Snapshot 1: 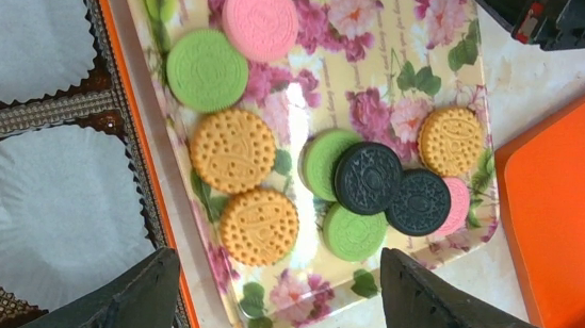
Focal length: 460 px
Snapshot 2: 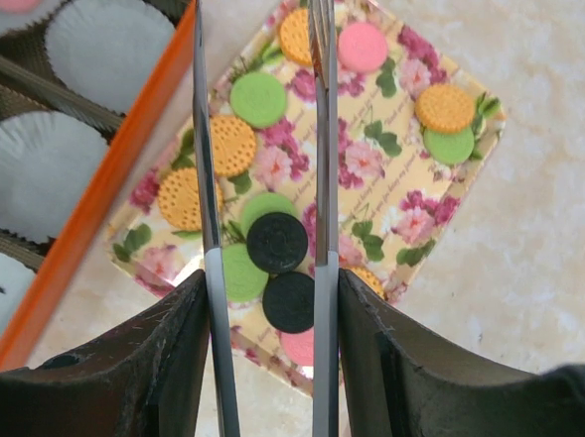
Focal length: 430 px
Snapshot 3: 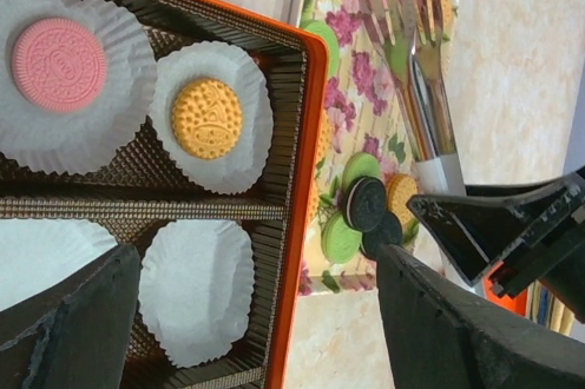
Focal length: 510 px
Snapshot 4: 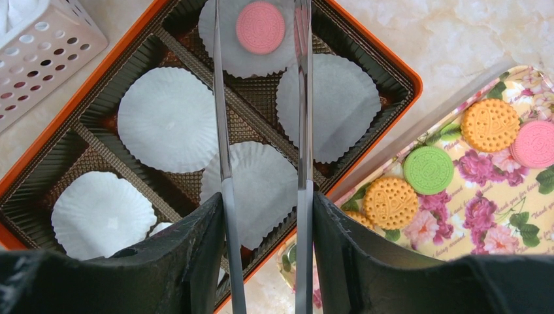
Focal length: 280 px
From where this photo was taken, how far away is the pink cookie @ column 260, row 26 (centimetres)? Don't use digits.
twenty-six centimetres
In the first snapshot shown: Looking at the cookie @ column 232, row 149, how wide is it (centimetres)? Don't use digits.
five centimetres
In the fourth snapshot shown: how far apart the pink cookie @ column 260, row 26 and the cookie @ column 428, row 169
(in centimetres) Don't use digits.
twenty centimetres
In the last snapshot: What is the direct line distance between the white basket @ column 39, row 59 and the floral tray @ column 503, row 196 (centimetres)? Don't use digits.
forty-three centimetres
